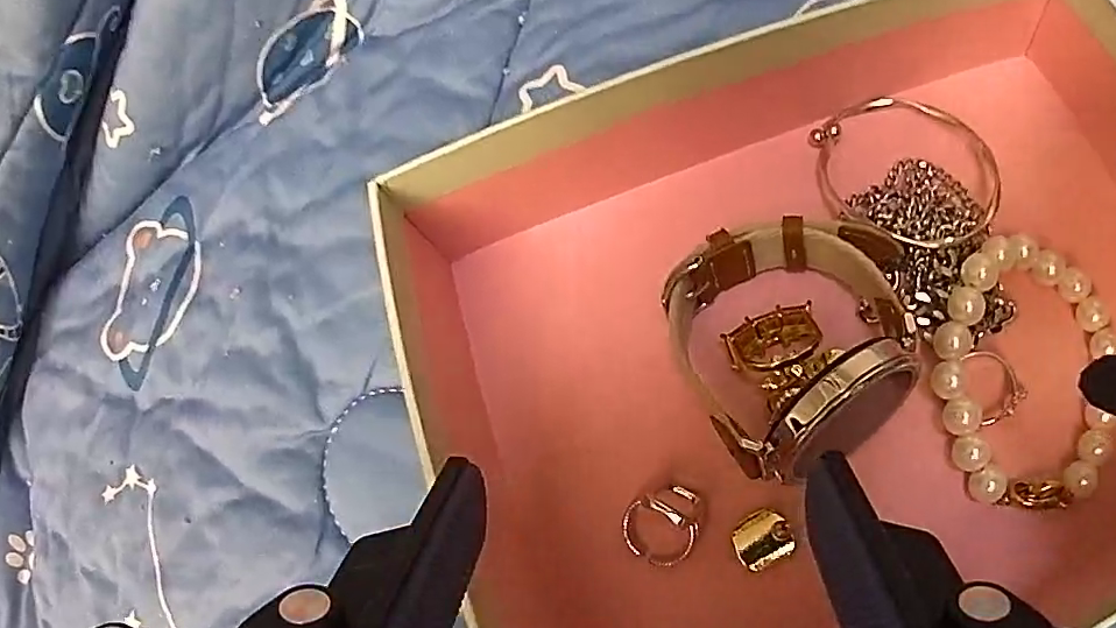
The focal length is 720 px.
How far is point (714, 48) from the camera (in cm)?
16.0
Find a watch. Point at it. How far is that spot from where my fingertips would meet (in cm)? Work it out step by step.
Where the fingertips would meet: at (647, 468), depth ≈ 13.1 cm
Watch: at (840, 404), depth ≈ 14.0 cm
Ahead = object depth - fingertip depth = 14.0 - 13.1 = 0.9 cm
Right of the fingertips ≈ 3.9 cm
Down from the fingertips ≈ -1.0 cm
Distance = √(ahead² + right² + down²) = √(0.9² + 3.9² + (-1.0)²) = 4.1 cm
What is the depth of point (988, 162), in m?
0.19
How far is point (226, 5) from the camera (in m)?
0.20
